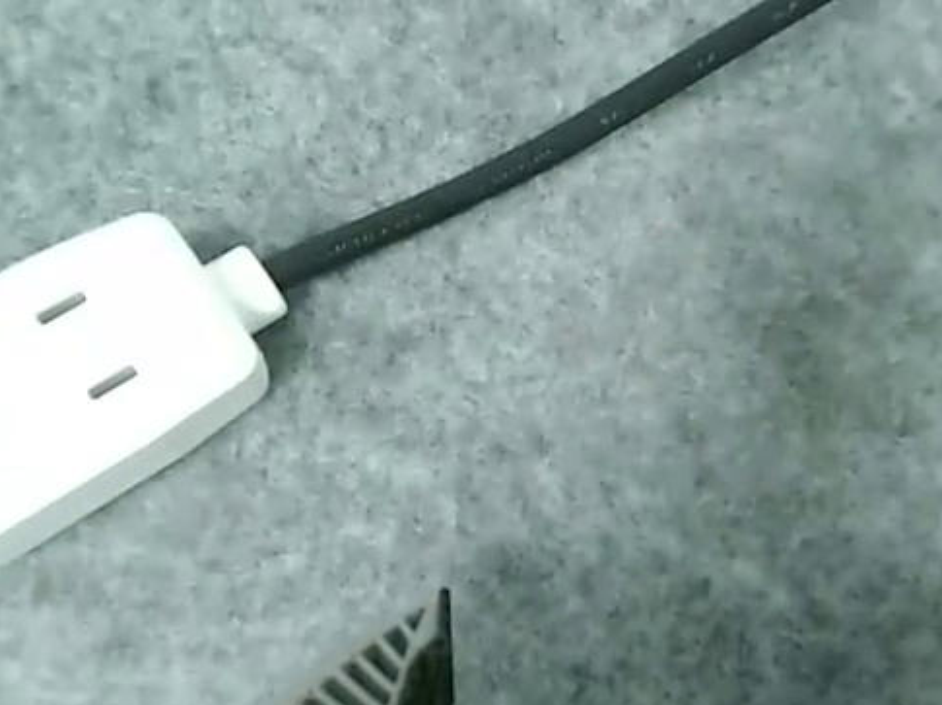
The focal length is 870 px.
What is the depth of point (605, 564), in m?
0.141
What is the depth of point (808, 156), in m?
0.150
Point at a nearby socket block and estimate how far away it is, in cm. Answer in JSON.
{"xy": [72, 389], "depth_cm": 11.5}
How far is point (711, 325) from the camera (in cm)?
14.6
